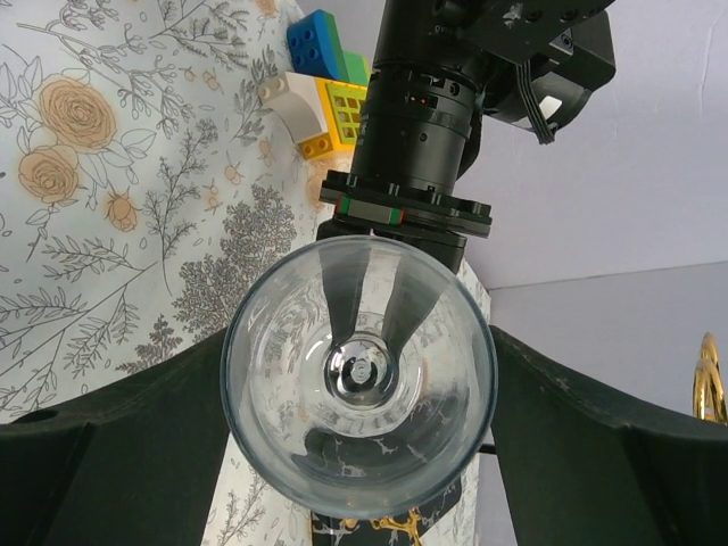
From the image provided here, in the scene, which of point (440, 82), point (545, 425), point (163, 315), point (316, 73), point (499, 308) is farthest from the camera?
point (499, 308)

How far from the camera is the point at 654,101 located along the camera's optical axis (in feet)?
1.561

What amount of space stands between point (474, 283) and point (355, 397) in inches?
25.70

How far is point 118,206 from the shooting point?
25.4 cm

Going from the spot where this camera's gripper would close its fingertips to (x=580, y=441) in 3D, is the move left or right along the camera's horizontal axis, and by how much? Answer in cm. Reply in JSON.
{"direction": "right", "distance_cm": 3.9}

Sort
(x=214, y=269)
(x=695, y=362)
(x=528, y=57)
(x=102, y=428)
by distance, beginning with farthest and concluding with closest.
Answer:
(x=695, y=362) > (x=214, y=269) > (x=528, y=57) > (x=102, y=428)

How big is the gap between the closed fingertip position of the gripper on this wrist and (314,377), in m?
0.035

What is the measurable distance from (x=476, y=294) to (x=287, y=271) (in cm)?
66.0

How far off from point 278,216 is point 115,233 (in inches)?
5.38

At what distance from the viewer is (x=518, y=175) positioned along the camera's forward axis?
23.56 inches

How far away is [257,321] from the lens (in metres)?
0.111

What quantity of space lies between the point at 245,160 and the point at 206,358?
26.0cm

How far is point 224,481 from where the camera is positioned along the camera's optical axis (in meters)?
0.289

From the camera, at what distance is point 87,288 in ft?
0.769

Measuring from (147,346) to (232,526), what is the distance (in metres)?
0.133

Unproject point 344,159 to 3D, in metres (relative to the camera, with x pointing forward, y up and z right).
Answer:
(0.456, 0.121, -0.021)

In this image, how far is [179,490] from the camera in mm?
96

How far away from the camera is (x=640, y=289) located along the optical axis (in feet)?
2.252

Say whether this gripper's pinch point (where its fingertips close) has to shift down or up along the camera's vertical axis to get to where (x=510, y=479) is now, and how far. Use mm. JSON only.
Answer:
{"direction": "down", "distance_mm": 33}

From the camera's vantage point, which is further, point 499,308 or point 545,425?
point 499,308

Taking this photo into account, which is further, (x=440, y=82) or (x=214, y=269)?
(x=214, y=269)

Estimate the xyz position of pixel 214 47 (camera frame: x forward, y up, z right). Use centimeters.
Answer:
(33.0, 17.2, -11.2)

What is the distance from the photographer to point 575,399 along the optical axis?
8.4cm

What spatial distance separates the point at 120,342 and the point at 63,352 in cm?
2.9

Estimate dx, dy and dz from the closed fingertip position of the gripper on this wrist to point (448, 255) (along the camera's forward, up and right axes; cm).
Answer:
(5.7, 3.0, 4.0)

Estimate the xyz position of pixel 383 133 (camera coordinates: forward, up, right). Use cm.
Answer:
(21.7, 7.0, 0.9)

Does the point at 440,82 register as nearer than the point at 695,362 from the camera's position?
Yes
